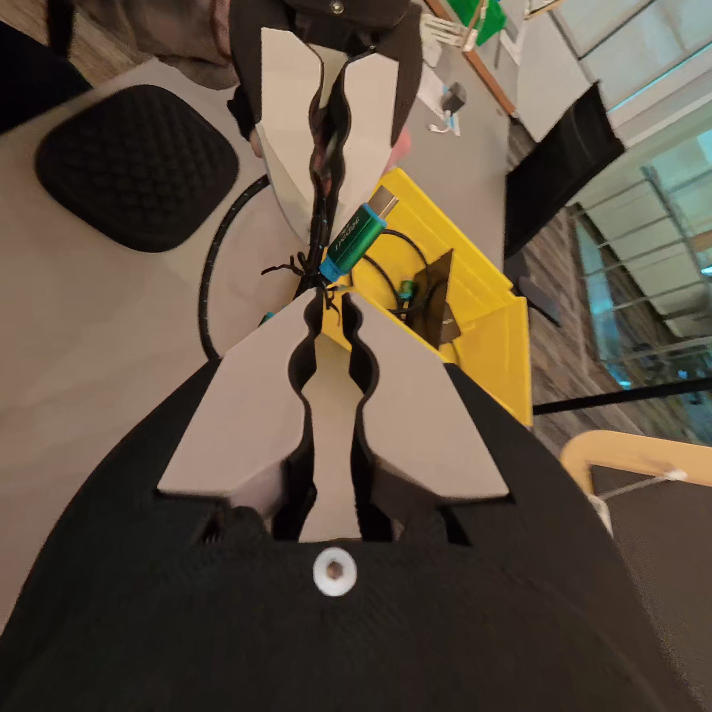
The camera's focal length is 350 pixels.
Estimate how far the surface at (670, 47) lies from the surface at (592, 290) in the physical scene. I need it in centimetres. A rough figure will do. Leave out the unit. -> 256
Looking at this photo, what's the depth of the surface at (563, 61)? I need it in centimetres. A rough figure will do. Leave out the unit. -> 379
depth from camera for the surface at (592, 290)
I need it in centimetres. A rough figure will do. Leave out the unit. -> 393
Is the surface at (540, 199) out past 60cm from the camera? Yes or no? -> Yes
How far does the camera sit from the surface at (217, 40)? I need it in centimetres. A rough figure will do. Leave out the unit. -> 21
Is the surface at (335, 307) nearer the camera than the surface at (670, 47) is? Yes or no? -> Yes
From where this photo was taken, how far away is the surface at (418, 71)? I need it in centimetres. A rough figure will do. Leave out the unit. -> 16
